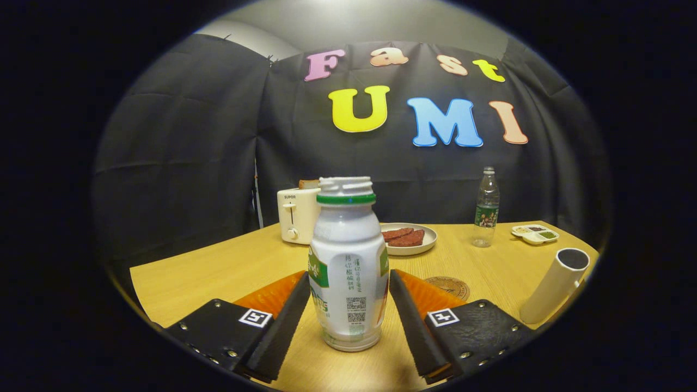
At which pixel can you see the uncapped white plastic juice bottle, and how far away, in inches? (348, 267), 4.0 inches
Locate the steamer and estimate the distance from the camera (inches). I can't find the steamer in this picture.
